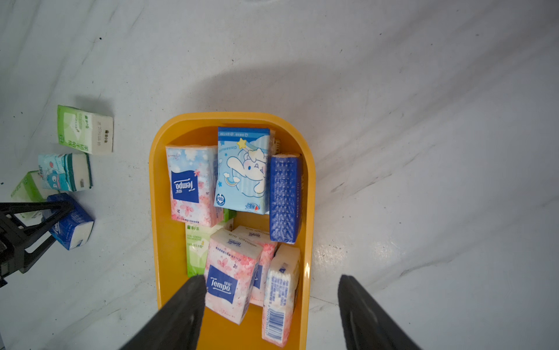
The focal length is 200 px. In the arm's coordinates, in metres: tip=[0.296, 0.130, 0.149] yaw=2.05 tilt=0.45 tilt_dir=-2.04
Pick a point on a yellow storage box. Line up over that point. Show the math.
Yellow storage box: at (155, 212)
Spot straight below the gripper: (299, 226)
Offset right in the image ≈ -0.147 m
Offset up in the image ≈ 0.003 m
Image right, in the arm's axes = (cos(yaw), sin(yaw)) = (cos(2.05), sin(2.05)) = (-0.461, 0.887)
Image up, in the arm's axes = (-sin(yaw), cos(yaw)) = (-0.887, -0.461)
Move = offset right × image right + offset up × image up = -0.147 × (-0.461, 0.887) + 0.003 × (-0.887, -0.461) = (0.065, -0.132) m
New position = tip + move = (0.296, 0.130) + (0.065, -0.132) = (0.361, -0.002) m
Distance to move = √(0.065² + (-0.132)²) = 0.147 m
Lined up already (within 0.02 m)? 0.147 ≥ 0.02, so no
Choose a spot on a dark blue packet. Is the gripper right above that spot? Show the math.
Dark blue packet: at (71, 224)
Spot straight below the gripper: (299, 226)
Offset right in the image ≈ -0.355 m
Offset up in the image ≈ -0.043 m
Image right, in the arm's axes = (cos(yaw), sin(yaw)) = (cos(2.05), sin(2.05)) = (-0.461, 0.887)
Image up, in the arm's axes = (-sin(yaw), cos(yaw)) = (-0.887, -0.461)
Move = offset right × image right + offset up × image up = -0.355 × (-0.461, 0.887) + (-0.043) × (-0.887, -0.461) = (0.202, -0.295) m
New position = tip + move = (0.296, 0.130) + (0.202, -0.295) = (0.498, -0.165) m
Distance to move = √(0.202² + (-0.295)²) = 0.358 m
Lined up (within 0.02 m)? 0.358 ≥ 0.02, so no
